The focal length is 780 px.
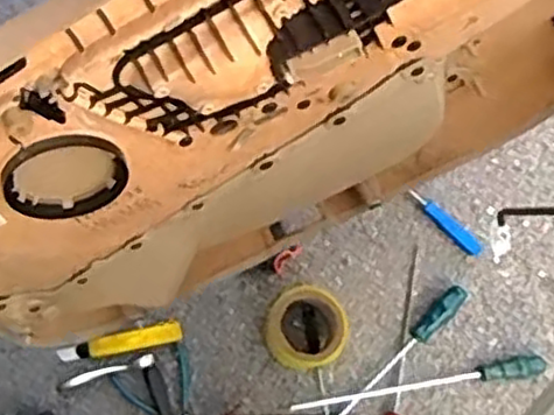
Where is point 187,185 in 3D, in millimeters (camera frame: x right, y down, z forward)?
(-89, -21, 753)

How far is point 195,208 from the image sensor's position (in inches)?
30.85

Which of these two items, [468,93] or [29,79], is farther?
[468,93]

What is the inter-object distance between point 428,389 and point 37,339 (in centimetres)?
62.1

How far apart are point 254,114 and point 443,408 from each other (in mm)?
753

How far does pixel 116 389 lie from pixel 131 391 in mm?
23

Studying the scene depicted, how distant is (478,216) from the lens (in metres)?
1.327

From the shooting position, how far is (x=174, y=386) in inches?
46.29

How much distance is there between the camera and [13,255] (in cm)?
76.3

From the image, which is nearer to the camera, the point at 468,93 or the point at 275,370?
the point at 468,93

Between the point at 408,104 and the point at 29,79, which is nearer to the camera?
the point at 29,79

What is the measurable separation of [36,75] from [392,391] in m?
0.855

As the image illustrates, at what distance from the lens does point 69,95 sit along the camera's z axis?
22.18 inches

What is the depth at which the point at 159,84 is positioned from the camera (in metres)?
0.564

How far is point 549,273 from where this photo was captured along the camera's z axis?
1330 millimetres

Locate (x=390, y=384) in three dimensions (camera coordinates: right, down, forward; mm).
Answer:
(155, 255, 1254)

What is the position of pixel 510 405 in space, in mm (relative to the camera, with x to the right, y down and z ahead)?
(330, 284, 1291)

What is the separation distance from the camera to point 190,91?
567mm

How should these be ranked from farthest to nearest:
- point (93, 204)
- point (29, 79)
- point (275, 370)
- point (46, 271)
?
point (275, 370), point (46, 271), point (93, 204), point (29, 79)

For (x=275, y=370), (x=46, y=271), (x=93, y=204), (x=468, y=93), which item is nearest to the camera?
(x=93, y=204)

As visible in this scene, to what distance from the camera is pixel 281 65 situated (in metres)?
0.577

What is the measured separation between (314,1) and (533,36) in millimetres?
406

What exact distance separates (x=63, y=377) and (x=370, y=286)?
1.596 feet
